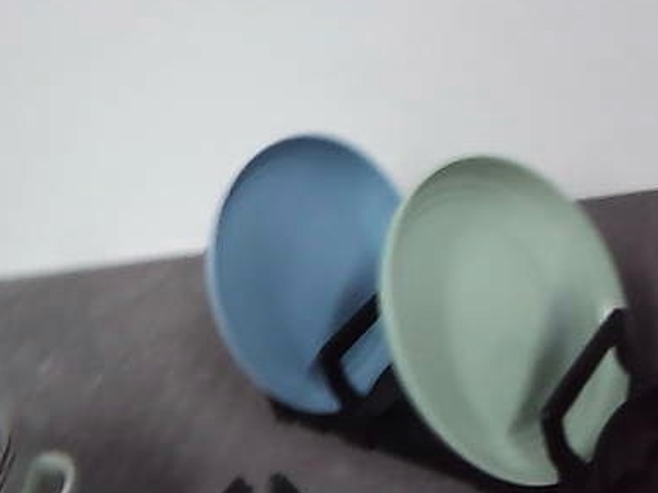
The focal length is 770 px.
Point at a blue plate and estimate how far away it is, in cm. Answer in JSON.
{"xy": [304, 215], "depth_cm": 57.2}
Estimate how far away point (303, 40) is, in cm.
73.1
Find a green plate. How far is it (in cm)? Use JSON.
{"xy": [500, 280], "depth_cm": 49.5}
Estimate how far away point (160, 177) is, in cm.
87.0
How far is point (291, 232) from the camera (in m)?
0.56
